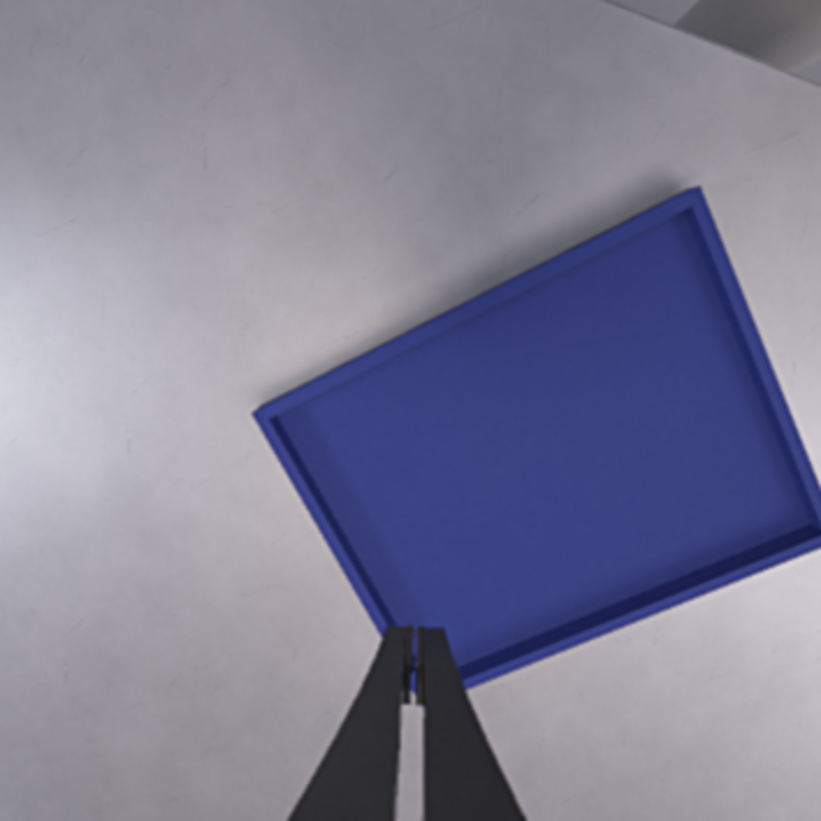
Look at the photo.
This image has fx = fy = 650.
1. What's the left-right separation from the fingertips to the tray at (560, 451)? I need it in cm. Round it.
Right: 7cm.
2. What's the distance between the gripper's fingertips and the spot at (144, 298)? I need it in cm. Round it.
24cm.
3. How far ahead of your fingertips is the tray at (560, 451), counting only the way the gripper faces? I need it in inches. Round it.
7in.
